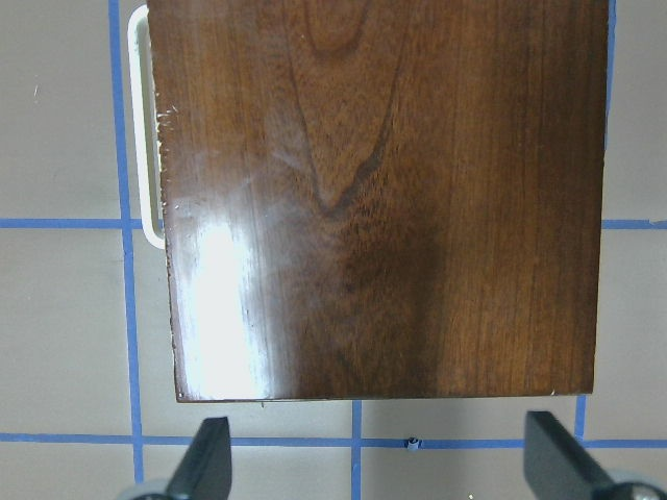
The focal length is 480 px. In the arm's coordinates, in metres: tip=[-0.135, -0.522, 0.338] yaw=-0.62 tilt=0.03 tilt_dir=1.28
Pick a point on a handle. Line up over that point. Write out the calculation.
Handle: at (147, 148)
Where the gripper would land: (360, 328)
Gap right in the picture ~ -0.143 m
Gap up in the picture ~ 0.118 m
Picture right, in the arm's axes = (cos(yaw), sin(yaw)) = (cos(-0.62), sin(-0.62)) = (0.814, -0.581)
Picture up, in the arm's axes = (-sin(yaw), cos(yaw)) = (0.581, 0.814)
Move = gap right * picture right + gap up * picture up = -0.143 * (0.814, -0.581) + 0.118 * (0.581, 0.814) = (-0.048, 0.179) m
Target = tip + move = (-0.135, -0.522) + (-0.048, 0.179) = (-0.183, -0.343) m
Length of the move = sqrt((-0.048)**2 + 0.179**2) = 0.185 m
Already lined up (within 0.02 m)? 0.185 >= 0.02, so no
